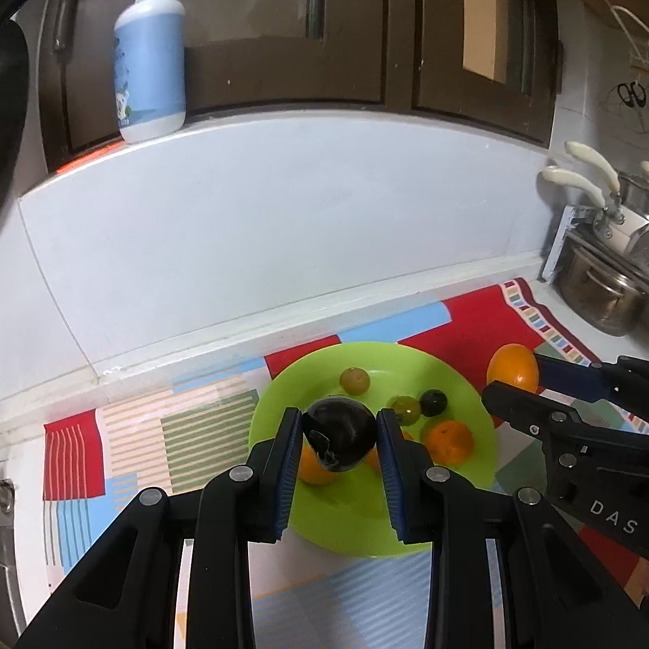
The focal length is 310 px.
the dark plum width, estimated - 2.6 centimetres.
the dark plum distance from lens - 10.5 centimetres.
